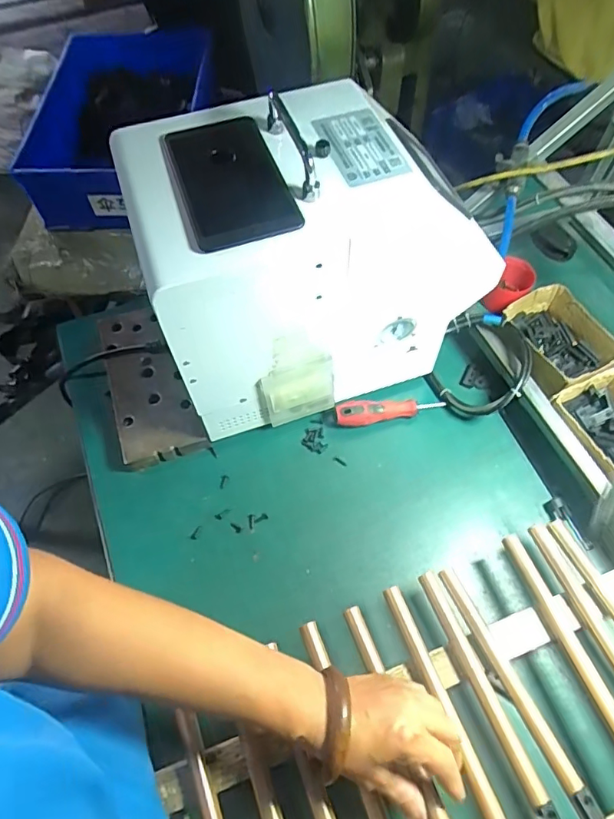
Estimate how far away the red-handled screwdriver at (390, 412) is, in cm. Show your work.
Opposite edges: (335, 407), (445, 406)
Actual span across the view ≈ 13.7 cm
Span in pixels = √((445 − 335)² + (407 − 406)²) = 110 px
Focal length ≈ 510 px
Distance from the camera = focal length × actual span ÷ span in pixels = 510 × 13.7 ÷ 110 = 63.5 cm
